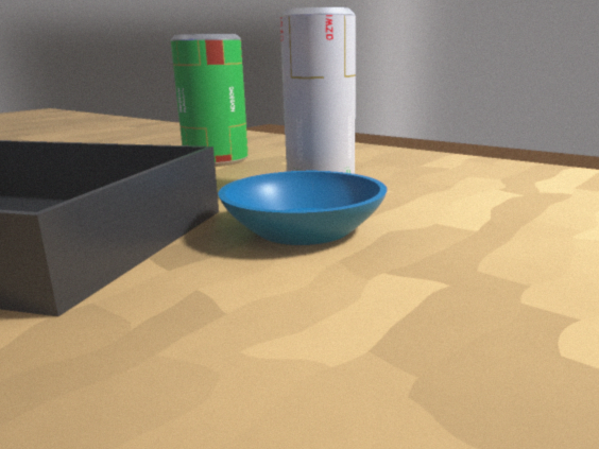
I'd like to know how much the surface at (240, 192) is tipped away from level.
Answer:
59°
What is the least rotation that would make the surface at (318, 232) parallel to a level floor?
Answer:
46°
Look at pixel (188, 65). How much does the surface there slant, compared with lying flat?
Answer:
90°
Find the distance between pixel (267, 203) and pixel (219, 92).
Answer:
193mm
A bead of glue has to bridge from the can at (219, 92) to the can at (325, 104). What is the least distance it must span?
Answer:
119mm
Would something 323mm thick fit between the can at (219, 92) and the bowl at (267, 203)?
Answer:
no
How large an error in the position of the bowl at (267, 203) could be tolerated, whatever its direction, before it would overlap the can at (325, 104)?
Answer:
10mm
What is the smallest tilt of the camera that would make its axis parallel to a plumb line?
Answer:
72°
